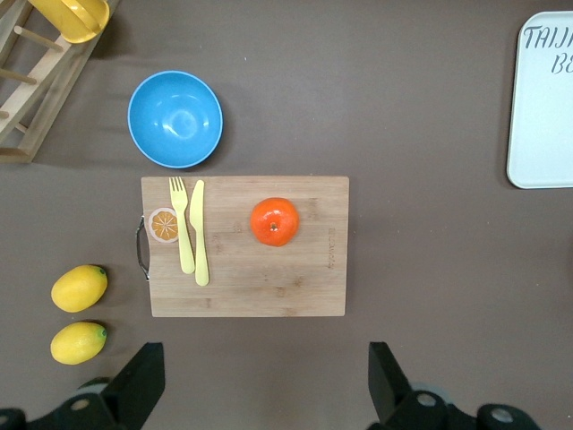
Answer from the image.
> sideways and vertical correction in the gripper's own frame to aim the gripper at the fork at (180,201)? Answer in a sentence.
To line the gripper up with the fork at (180,201) in its own frame, it should move 16.2 centimetres to the left and 5.7 centimetres up.
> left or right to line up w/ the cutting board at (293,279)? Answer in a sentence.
In this image, the cutting board at (293,279) sits on the gripper's right.
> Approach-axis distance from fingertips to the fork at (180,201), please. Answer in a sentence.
Ignoring sideways offset, the fork at (180,201) is ahead of the fingertips along the tool axis by 38.6 centimetres.
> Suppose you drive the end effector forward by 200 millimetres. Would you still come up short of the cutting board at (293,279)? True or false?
True.
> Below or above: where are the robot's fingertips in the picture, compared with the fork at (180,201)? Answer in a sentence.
In the picture, the robot's fingertips are below the fork at (180,201).
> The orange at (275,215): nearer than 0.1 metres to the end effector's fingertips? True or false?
False.
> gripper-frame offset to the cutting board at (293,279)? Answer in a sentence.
The hand-frame displacement from the fingertips to the cutting board at (293,279) is 1.6 centimetres to the right, 7.5 centimetres down and 40.8 centimetres forward.
